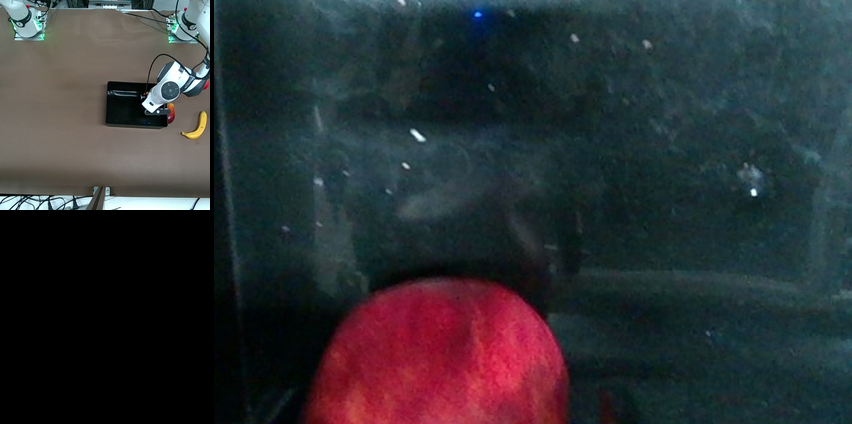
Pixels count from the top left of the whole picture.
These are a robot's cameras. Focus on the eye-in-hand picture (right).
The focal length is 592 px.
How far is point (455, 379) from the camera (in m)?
0.131
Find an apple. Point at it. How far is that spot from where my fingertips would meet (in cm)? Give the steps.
Where the fingertips would meet: pixel (451, 407), depth ≈ 16.4 cm
Apple: pixel (433, 414), depth ≈ 12.6 cm
Forward = object depth - fingertip depth = 12.6 - 16.4 = -3.8 cm
Right of the fingertips ≈ -0.2 cm
Down from the fingertips ≈ -1.3 cm
Distance = √(forward² + right² + down²) = √((-3.8)² + (-0.2)² + (-1.3)²) = 4.0 cm
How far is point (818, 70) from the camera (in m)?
0.152
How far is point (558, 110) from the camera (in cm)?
15.7
